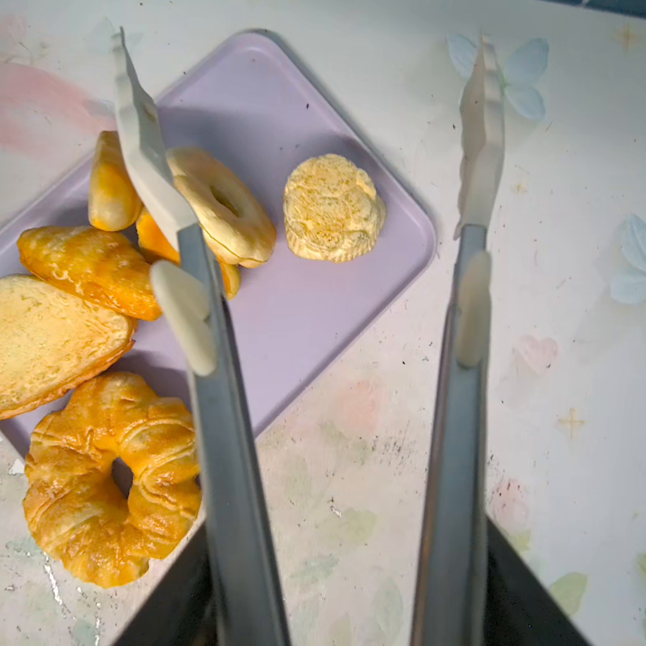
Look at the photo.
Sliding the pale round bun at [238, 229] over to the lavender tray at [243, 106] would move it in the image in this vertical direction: up.
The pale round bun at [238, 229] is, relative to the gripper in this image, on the left.
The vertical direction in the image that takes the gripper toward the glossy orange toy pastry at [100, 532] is down.
